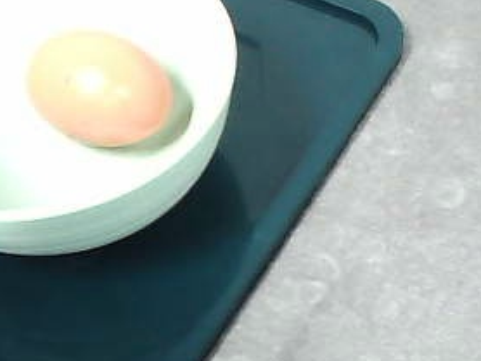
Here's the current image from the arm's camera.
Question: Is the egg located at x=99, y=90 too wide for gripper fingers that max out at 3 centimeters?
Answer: yes

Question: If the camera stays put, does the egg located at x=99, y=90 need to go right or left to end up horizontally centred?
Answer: right

